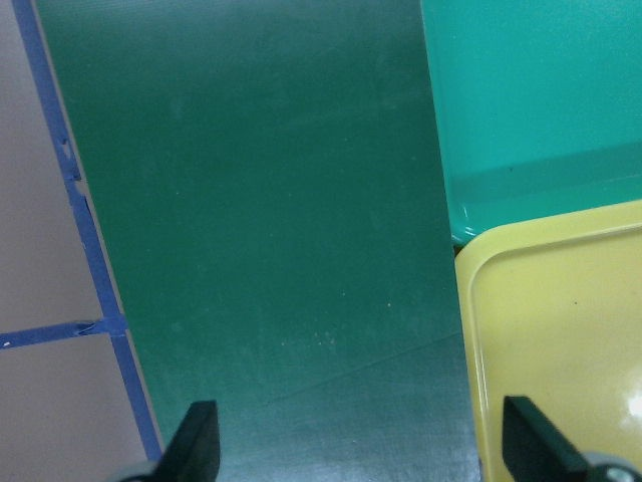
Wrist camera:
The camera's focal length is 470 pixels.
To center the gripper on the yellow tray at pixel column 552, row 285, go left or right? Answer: right
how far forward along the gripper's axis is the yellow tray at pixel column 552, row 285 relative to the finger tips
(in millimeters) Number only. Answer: 129
